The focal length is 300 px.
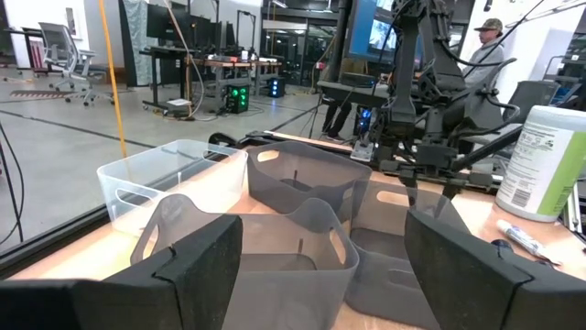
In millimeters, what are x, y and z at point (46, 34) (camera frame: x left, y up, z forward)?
(3457, 1851, 4070)

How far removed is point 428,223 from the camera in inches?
3.58

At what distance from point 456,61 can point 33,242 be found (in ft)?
2.330

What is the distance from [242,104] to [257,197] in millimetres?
4128

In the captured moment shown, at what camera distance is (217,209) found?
47.5 centimetres

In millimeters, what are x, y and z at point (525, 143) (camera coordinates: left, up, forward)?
(-452, 48, 578)

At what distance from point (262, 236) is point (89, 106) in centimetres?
502.9

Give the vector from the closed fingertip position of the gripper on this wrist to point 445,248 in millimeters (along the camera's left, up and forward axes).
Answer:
(-31, -3, -29)

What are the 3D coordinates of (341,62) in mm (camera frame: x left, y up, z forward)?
(-197, 454, 1278)

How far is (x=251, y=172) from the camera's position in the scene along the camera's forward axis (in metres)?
0.529

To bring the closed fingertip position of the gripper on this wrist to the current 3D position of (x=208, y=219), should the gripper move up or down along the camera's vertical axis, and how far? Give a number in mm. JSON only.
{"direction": "down", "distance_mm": 43}

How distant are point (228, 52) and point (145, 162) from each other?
4.218m

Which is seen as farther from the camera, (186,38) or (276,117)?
(276,117)

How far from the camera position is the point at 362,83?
1.307 m

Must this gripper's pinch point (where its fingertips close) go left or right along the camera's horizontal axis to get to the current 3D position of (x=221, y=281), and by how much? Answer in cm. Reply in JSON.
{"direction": "left", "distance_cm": 3.1}

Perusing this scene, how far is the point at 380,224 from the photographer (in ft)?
1.505

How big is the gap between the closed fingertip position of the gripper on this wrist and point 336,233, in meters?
0.232

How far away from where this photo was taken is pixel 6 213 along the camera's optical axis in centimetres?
181.9

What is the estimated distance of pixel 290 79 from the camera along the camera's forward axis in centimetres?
498.4

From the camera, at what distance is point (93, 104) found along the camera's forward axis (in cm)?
438.4

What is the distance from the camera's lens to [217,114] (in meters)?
4.278

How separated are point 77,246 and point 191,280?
39.4cm

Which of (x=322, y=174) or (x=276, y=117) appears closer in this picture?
(x=322, y=174)

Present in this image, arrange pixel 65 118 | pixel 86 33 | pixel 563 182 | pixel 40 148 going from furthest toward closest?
pixel 86 33 > pixel 65 118 > pixel 40 148 > pixel 563 182

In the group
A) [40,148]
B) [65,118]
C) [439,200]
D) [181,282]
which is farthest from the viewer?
[65,118]

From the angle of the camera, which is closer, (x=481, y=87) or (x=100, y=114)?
(x=481, y=87)

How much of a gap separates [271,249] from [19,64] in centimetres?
588.4
